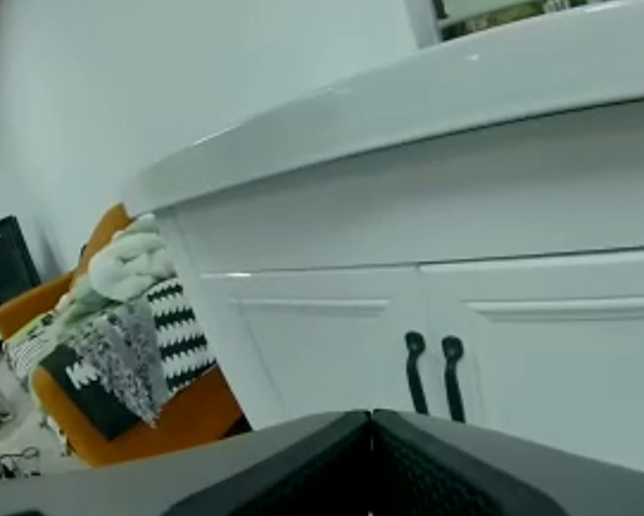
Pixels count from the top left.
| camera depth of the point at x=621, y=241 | 18.0 centimeters |
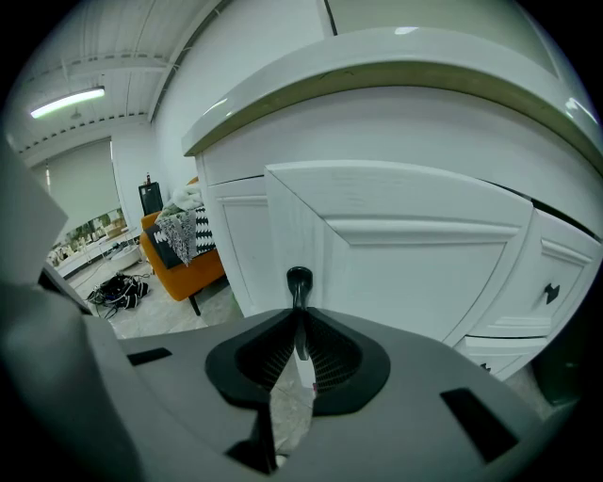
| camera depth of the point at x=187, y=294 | 61.3 centimeters |
